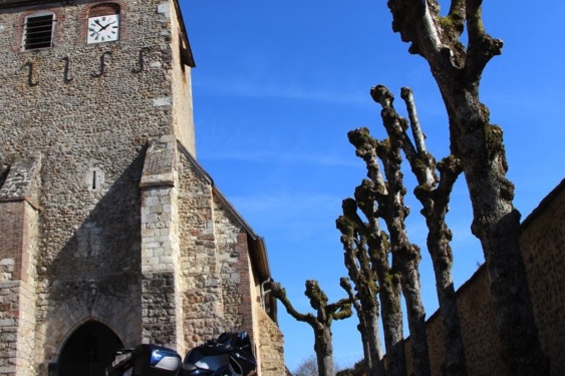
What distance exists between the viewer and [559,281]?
8.73 metres

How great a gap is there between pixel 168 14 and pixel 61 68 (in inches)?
143

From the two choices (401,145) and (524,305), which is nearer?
(524,305)

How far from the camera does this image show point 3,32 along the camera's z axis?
19020 millimetres

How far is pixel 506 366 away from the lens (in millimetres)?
7450

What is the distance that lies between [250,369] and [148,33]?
12590 mm

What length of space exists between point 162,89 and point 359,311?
32.6 feet

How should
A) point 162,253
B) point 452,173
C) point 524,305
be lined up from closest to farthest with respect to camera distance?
point 524,305 → point 452,173 → point 162,253

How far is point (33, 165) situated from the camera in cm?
1660

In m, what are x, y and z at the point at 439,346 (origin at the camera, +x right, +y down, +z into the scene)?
(3.85, 3.91, 15.99)

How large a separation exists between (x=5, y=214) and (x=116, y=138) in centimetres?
365

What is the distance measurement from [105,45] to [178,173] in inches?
202

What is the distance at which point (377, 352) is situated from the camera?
726 inches

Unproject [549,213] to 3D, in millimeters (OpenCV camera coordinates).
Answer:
(3613, 337, 8865)

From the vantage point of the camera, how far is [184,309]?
15.1 meters

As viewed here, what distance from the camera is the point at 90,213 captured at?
1628 cm

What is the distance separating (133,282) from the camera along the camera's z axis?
1531 cm

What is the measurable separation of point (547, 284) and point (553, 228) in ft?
2.87

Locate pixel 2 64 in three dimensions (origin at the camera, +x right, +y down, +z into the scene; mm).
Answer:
(-8503, -3750, 18467)

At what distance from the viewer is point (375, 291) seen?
18.6 m

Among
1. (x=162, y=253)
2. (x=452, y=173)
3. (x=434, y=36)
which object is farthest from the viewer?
(x=162, y=253)

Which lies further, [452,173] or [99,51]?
[99,51]

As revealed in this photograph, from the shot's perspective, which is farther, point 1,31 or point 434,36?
point 1,31
